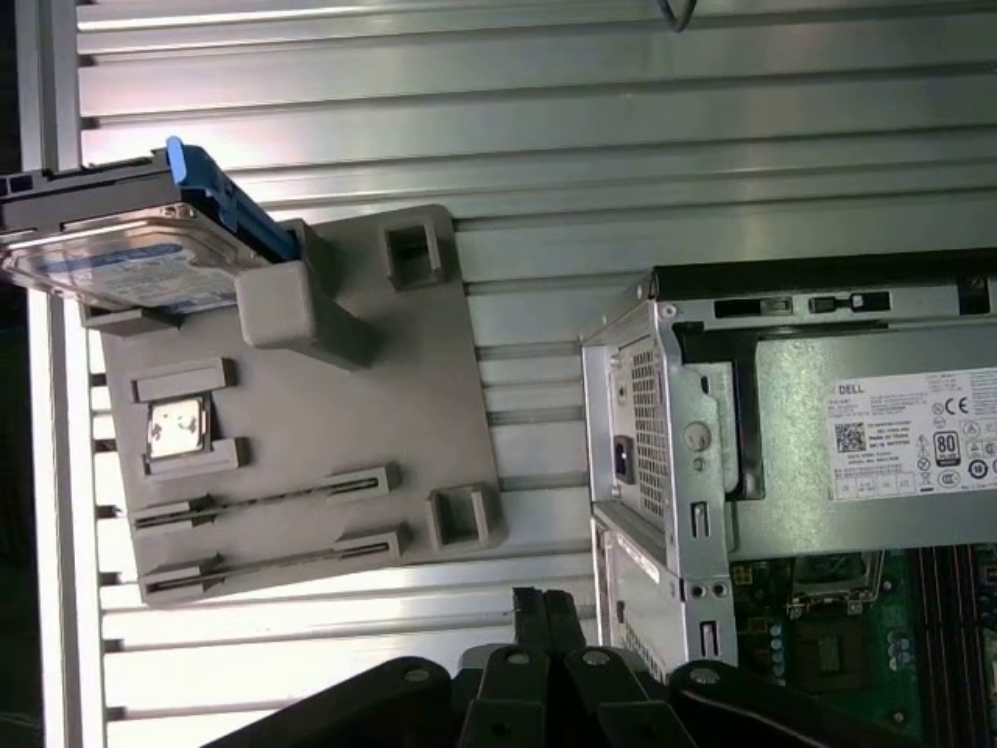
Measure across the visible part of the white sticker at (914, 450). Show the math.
Actual size ≈ 4.1 cm
Edge pixels: (909, 376), (918, 492)
Size in the image = sqrt((918 - 909)^2 + (492 - 376)^2) = 116 px
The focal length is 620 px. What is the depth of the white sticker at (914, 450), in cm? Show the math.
Depth = focal length * actual size / size in the image = 620 * 4.1 / 116 = 21.9 cm
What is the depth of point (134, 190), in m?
0.219
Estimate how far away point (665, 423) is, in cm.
20.3
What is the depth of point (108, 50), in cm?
37.8
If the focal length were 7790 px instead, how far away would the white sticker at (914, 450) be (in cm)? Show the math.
Depth = focal length * actual size / size in the image = 7790 * 4.1 / 116 = 275.3 cm
